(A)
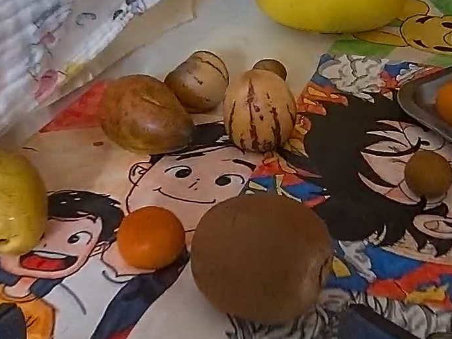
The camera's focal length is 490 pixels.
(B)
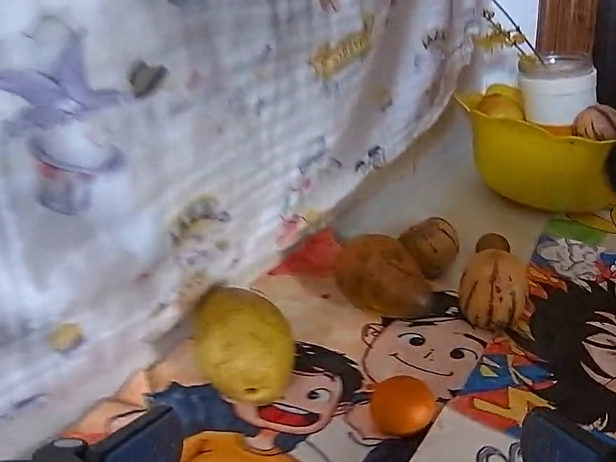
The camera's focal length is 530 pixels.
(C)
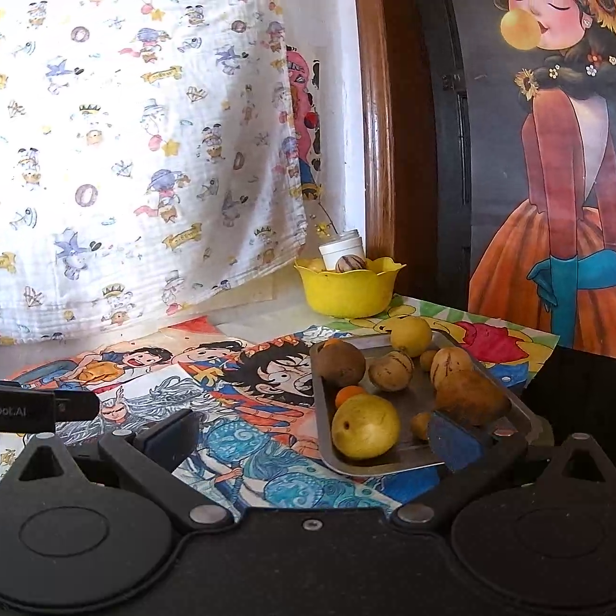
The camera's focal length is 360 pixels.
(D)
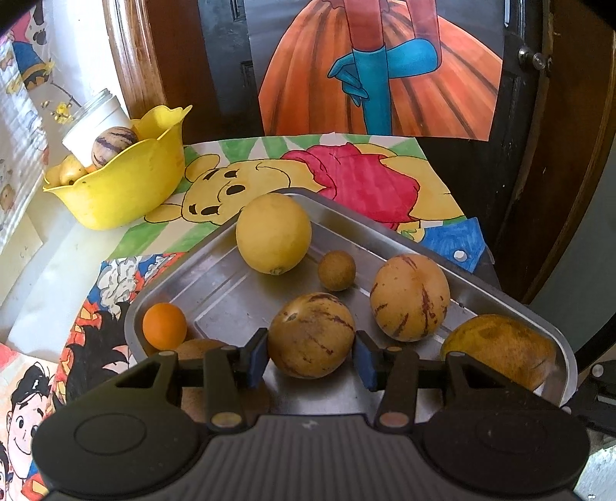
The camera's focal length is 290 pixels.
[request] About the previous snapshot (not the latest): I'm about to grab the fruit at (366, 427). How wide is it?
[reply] My estimate is 2.2 inches.
